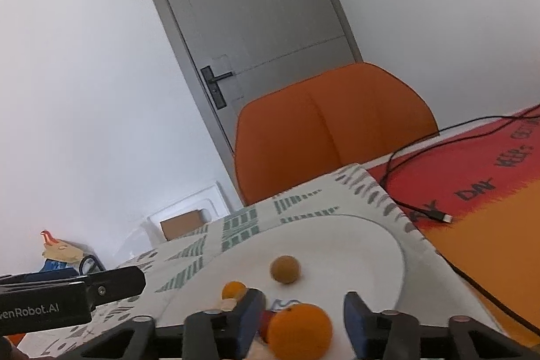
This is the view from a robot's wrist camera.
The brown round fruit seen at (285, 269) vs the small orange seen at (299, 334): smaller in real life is the brown round fruit.
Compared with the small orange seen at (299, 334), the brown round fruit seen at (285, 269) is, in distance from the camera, farther.
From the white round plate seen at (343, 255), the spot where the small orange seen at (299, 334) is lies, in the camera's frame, 0.037 m to the left, 0.041 m down and 0.080 m back.
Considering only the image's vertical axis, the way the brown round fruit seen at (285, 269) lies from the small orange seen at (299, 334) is up.
